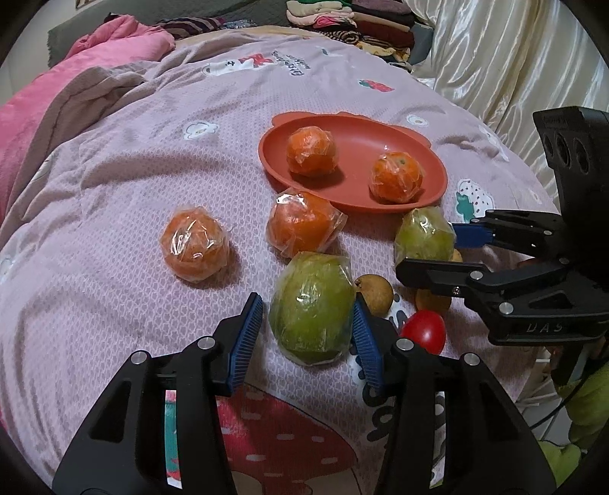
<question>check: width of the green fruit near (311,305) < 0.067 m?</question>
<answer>yep</answer>
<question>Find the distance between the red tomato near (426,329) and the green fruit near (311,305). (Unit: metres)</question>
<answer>approximately 0.070 m</answer>
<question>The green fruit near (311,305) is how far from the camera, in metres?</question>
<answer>approximately 0.095 m</answer>
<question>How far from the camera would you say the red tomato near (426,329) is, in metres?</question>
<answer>approximately 0.111 m</answer>
